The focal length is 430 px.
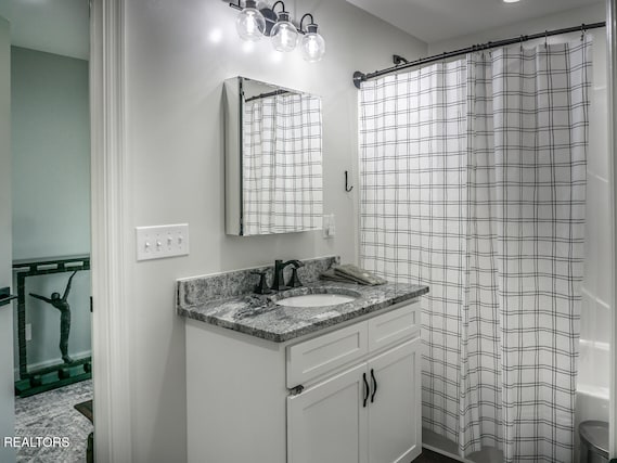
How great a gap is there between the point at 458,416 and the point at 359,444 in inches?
28.2

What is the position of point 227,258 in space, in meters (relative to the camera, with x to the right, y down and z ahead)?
(-0.36, 0.12, 1.94)

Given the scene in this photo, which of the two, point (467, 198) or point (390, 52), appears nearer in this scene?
point (467, 198)

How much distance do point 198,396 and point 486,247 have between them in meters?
1.48

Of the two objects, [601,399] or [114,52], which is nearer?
[114,52]

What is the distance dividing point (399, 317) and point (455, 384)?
1.87ft

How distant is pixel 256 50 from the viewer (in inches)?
80.3

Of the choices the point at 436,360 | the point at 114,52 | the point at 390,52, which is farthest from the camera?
the point at 390,52

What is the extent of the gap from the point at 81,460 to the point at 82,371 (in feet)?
3.57

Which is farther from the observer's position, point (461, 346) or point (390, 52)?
point (390, 52)

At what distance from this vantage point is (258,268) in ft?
6.73

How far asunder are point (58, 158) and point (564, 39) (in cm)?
357

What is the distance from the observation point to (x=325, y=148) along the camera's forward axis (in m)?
2.41

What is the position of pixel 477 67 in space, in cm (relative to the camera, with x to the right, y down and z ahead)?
(83, -80, 209)

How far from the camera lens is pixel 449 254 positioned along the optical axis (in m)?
2.22

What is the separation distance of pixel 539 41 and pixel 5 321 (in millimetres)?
3211

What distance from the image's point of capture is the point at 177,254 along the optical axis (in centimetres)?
174

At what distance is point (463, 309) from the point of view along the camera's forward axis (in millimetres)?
2144

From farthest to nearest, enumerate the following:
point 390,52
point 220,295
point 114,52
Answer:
point 390,52
point 220,295
point 114,52

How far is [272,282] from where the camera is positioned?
2101mm

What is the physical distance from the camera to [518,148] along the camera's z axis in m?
1.97

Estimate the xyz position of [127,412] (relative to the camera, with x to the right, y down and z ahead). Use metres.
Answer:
(-0.67, 0.67, 1.62)

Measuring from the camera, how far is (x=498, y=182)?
6.58 ft
